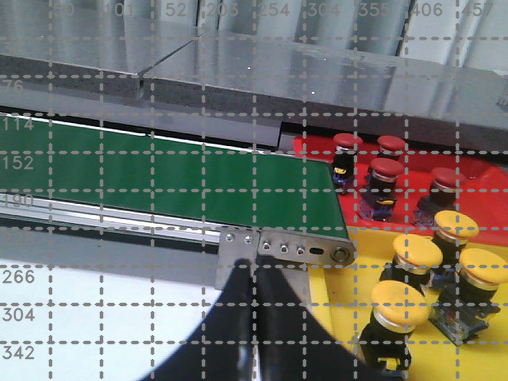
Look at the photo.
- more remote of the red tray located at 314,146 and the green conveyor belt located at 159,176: red tray
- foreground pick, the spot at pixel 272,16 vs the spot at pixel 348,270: spot at pixel 348,270
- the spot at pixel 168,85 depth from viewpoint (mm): 597
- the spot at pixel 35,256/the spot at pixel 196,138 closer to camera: spot at pixel 35,256
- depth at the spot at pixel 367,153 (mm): 622
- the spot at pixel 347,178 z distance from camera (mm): 521
